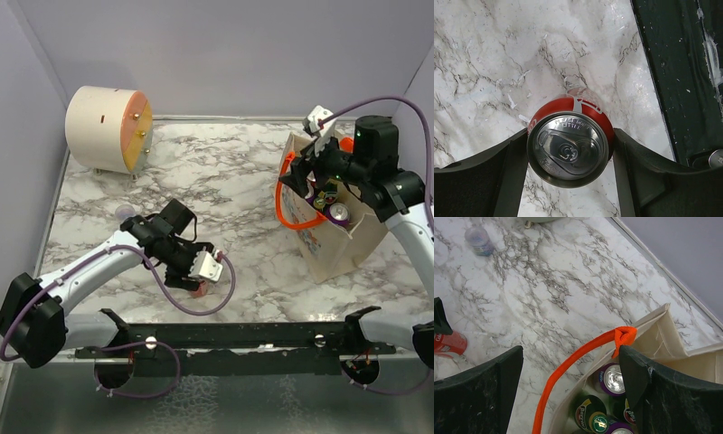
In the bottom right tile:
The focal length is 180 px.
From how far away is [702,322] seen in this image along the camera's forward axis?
21.13 inches

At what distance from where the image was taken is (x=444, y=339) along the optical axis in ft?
1.198

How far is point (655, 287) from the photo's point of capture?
1.819ft

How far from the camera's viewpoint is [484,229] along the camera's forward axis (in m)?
0.483

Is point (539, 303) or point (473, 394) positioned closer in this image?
point (473, 394)

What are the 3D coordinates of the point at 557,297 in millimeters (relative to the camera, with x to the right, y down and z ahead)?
(-61, -81, 508)

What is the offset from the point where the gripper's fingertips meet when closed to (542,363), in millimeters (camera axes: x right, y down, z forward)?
(-86, 75, 300)

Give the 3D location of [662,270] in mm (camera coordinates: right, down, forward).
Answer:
(274, -183, 579)

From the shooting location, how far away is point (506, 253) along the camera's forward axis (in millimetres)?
533

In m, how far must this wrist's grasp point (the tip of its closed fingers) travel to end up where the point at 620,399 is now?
0.282

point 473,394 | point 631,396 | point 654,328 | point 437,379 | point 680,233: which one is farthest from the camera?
point 680,233

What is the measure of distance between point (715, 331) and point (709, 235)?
0.274 m

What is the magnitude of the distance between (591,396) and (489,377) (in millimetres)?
298

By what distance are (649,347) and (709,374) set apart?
0.091 meters

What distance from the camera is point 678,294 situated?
1.825 feet

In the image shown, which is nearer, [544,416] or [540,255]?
[544,416]

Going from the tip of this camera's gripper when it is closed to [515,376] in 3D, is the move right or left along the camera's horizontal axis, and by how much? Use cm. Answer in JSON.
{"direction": "left", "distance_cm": 3.9}

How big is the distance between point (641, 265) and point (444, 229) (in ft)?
2.024

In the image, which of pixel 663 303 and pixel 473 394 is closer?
pixel 473 394

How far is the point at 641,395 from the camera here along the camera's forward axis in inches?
3.87

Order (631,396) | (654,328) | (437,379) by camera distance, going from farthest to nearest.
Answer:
(437,379), (654,328), (631,396)

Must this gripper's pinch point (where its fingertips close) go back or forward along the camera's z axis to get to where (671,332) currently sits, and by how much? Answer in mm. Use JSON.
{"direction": "forward", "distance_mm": 90}

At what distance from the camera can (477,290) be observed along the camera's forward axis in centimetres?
48.8

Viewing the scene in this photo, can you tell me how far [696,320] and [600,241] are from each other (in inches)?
15.43

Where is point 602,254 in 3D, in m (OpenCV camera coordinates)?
(0.074, -0.231, 0.571)

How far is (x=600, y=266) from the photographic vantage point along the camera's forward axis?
1.824 ft

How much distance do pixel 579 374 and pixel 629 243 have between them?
45.8 cm
